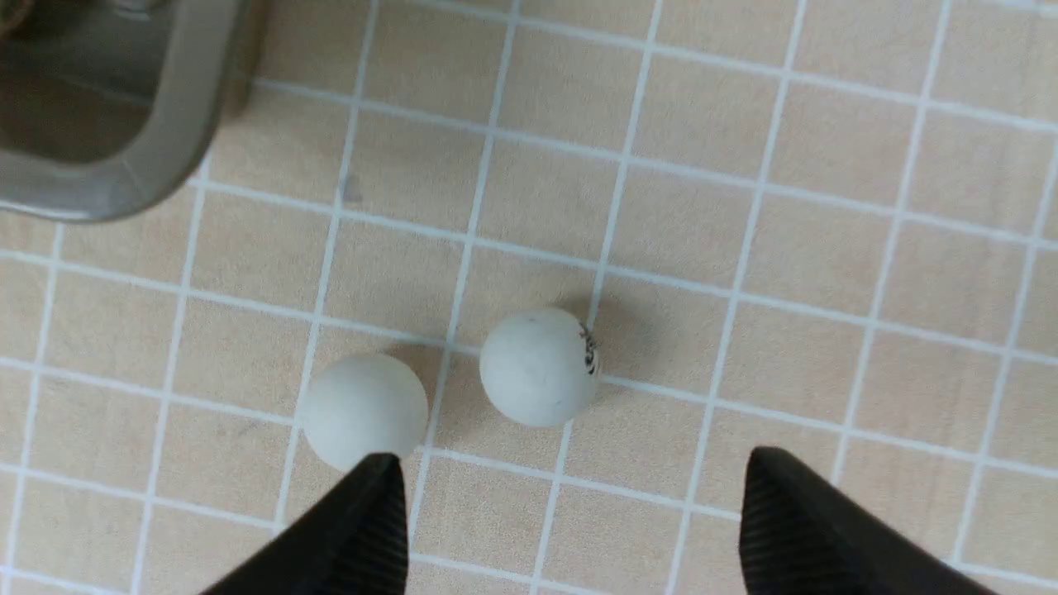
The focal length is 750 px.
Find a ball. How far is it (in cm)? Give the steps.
Position in the image: (541, 373)
Edges: (482, 380), (598, 357)
Span in the image = √((598 - 482)² + (380 - 357)²) = 118 px
Physical span ≈ 3.7 cm
Distance from the camera = focal length × physical span / span in the image = 750 × 3.7 / 118 = 23.5 cm
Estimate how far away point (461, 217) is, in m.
0.26
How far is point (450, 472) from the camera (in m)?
0.27
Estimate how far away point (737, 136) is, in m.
0.26
